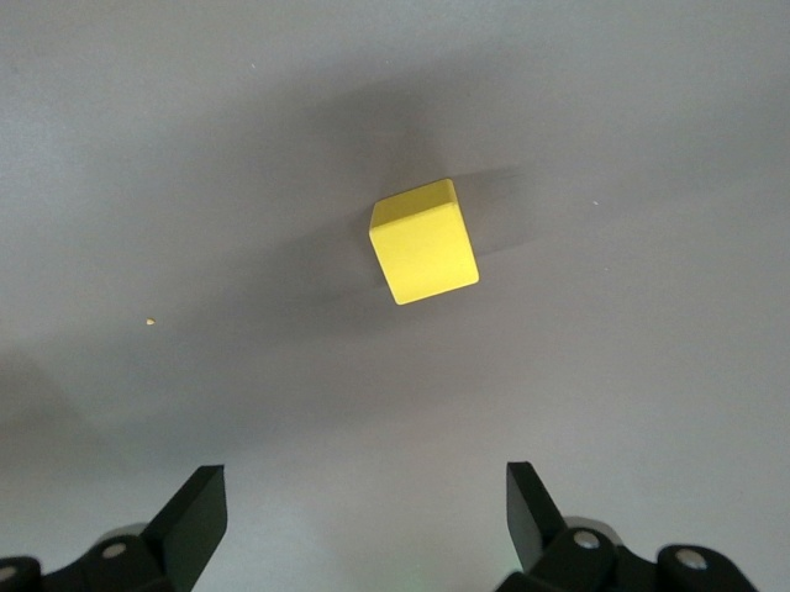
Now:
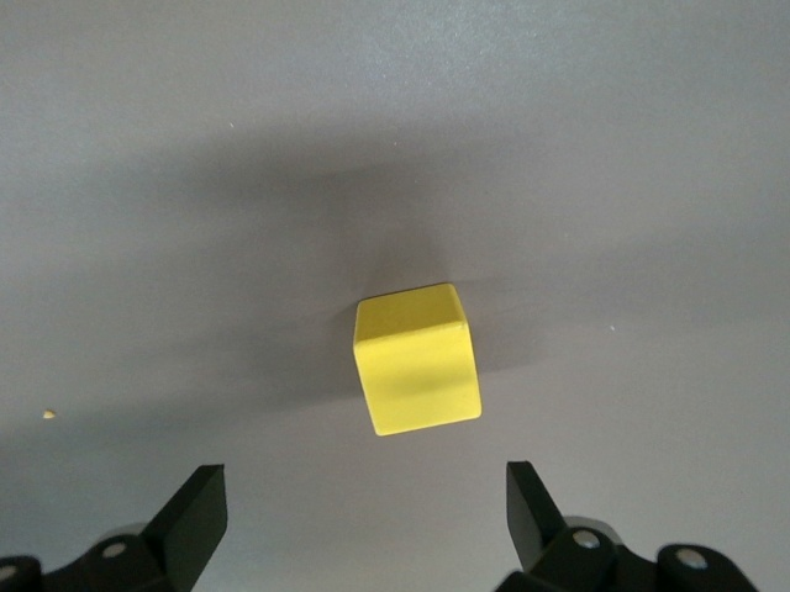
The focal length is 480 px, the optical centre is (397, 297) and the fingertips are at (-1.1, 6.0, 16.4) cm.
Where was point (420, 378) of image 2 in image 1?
[425, 253]
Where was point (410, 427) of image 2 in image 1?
[423, 295]
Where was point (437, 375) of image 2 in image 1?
[438, 249]
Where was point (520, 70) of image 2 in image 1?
out of view
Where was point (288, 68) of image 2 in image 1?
[291, 9]
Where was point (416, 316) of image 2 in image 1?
[418, 204]
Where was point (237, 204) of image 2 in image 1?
[267, 131]
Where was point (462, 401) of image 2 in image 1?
[461, 269]
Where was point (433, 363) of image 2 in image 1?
[434, 239]
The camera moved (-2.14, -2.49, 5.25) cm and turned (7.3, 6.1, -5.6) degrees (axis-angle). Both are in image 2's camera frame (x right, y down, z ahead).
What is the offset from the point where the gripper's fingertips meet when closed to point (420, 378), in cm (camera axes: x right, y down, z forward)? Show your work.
Same point in image 1: (425, 253)
Lens distortion: small
Corrected for the turn = (425, 253) rotated by (-7.3, -6.1, 5.6) degrees = (375, 315)
Shift in y = 315 - 378 = -63 px
Pixels from centre = 315 - 297 = 18 px
Depth = (focal length * move down - pixels from centre * move ahead) / shift = (480 * (-2.49) - 18 * 5.25) / (-63) = (-1195.2 - 94.5) / (-63) = -1289.7 / (-63) = 20.5 cm
Right of the camera = (x - centre x) * depth / focal length = (420 - 397) * 20.5 / 480 = 1.0 cm
Down from the camera = (y - centre y) * depth / focal length = (378 - 297) * 20.5 / 480 = 3.5 cm
Offset = (right, down, depth) - fingertips = (1.0, 3.5, 20.5) - (-1.1, 6.0, 16.4) = (2.1, -2.5, 4.1) cm
Would the fingertips close on that exact spot? no
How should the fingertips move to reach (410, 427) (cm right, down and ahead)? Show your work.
Same point in image 1: (423, 295)
Lens distortion: small
Corrected for the turn = (423, 295) rotated by (-7.3, -6.1, 5.6) degrees = (369, 356)
Shift in y = 356 - 427 = -71 px
Pixels from centre = 356 - 297 = 59 px
Depth = (focal length * move down - pixels from centre * move ahead) / shift = (480 * (-2.49) - 59 * 5.25) / (-71) = (-1195.2 - 309.75) / (-71) = -1504.95 / (-71) = 21.2 cm
Right of the camera = (x - centre x) * depth / focal length = (410 - 397) * 21.2 / 480 = 0.6 cm
Down from the camera = (y - centre y) * depth / focal length = (427 - 297) * 21.2 / 480 = 5.7 cm
Offset = (right, down, depth) - fingertips = (0.6, 5.7, 21.2) - (-1.1, 6.0, 16.4) = (1.7, -0.3, 4.8) cm
Would the fingertips close on that exact spot? no
